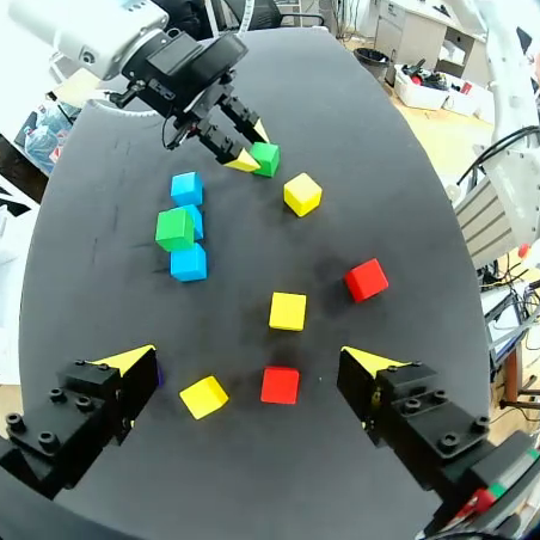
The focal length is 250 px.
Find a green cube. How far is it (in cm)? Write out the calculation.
Pixel: (176, 222)
Endpoints: (175, 208), (175, 250)
Apparent size = 250 - 208 = 42 px
Real size ≈ 4.1 cm
Depth = focal length * real size / apparent size = 250 * 4.1 / 42 = 24.4 cm
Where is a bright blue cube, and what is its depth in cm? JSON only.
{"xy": [189, 262], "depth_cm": 24.4}
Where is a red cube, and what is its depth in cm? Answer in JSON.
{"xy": [367, 280], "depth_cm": 21.3}
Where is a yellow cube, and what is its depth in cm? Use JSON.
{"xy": [302, 194], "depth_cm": 25.1}
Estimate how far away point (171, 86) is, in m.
0.182
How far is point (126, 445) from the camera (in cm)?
21.1
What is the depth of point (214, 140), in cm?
24.2
